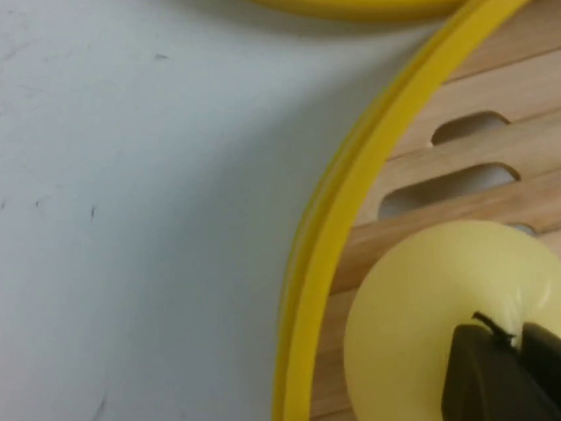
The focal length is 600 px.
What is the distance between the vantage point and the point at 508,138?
0.484 feet

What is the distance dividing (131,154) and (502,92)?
10.7 centimetres

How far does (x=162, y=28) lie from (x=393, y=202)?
9.1cm

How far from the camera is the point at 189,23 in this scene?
7.31 inches

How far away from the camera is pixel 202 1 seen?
0.186 metres

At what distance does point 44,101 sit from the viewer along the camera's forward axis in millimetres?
186

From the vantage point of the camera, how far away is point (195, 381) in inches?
7.21

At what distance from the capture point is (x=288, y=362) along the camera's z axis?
4.64 inches

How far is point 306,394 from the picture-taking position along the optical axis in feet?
0.386

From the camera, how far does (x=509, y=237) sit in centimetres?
12.7

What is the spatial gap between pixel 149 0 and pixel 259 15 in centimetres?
3.4

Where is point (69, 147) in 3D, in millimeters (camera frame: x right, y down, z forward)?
(-65, -20, 185)

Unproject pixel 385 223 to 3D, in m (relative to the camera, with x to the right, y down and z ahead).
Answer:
(0.025, 0.003, 0.146)

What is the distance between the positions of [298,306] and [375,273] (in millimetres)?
21

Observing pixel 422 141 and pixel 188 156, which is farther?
pixel 188 156

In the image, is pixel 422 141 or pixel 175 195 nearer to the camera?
pixel 422 141

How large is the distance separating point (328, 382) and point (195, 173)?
0.078 meters

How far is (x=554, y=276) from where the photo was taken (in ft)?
0.408

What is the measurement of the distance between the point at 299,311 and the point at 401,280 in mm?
23

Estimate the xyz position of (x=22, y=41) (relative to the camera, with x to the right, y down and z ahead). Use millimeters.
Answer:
(-80, -53, 186)

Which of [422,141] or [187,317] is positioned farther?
[187,317]
